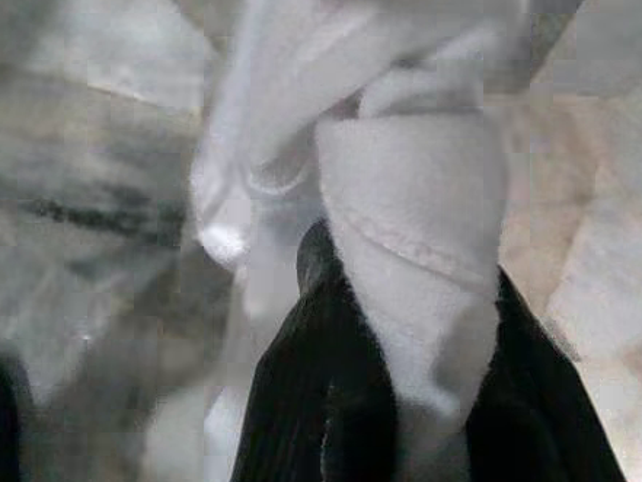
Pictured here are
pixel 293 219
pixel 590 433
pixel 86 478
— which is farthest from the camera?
pixel 86 478

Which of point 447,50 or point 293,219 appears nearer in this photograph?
point 447,50

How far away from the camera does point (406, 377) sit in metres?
0.06

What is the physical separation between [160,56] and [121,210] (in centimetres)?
18.5

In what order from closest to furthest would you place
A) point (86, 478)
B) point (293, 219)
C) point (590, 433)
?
point (590, 433) → point (293, 219) → point (86, 478)

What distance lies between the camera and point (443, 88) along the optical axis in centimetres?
6.6

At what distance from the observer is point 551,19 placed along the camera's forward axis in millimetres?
691

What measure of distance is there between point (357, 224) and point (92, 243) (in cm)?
62.7

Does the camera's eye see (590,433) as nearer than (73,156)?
Yes

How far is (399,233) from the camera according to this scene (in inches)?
2.44

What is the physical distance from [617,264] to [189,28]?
570 mm

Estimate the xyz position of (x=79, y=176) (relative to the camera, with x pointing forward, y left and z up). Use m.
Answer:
(0.649, 0.265, 0.071)

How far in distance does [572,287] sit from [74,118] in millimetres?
597

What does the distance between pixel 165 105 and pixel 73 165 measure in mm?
119

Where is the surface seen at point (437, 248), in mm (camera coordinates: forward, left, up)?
(61, -12, -1)

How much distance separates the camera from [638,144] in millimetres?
681

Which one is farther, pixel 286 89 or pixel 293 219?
pixel 293 219

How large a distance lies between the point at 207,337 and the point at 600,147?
501 mm

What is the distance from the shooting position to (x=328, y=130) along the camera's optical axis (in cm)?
7.0

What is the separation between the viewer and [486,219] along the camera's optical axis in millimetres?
63

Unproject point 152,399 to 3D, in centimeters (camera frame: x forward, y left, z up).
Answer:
(61.7, 17.4, -16.3)

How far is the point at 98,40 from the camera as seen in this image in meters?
0.67

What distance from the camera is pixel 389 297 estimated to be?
0.06 m
